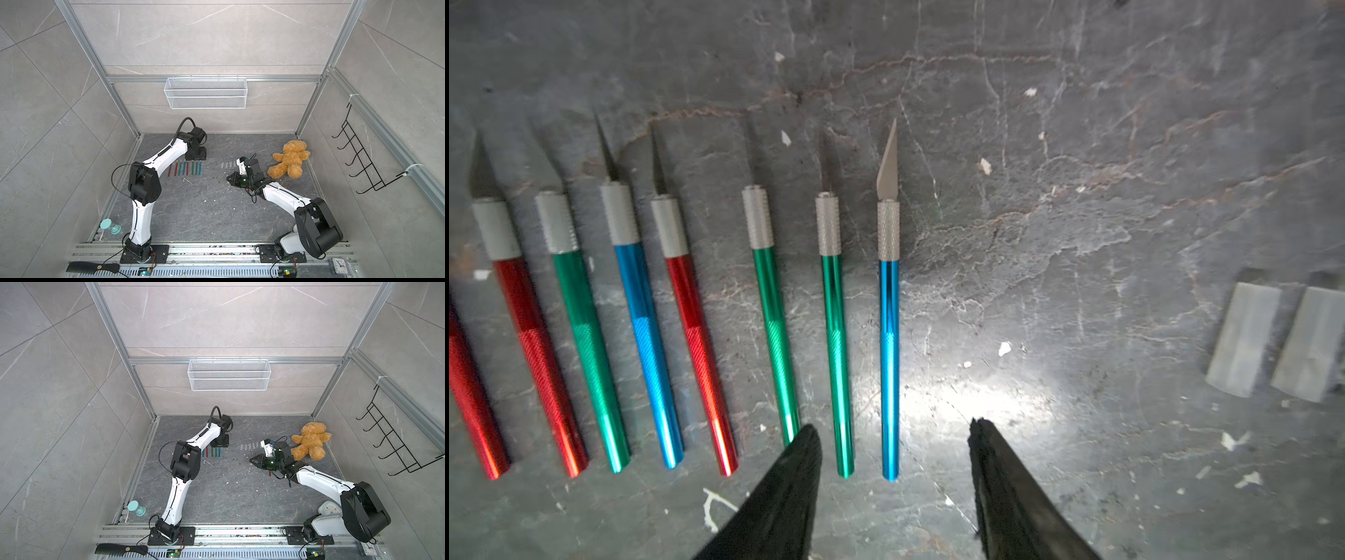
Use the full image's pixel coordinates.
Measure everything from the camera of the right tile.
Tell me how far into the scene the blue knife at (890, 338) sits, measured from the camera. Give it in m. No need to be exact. 0.12
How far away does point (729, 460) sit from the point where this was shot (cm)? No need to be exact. 14
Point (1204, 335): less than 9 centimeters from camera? No.
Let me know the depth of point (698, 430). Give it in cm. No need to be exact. 14
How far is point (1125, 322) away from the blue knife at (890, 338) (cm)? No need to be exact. 10
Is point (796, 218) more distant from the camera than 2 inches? Yes.
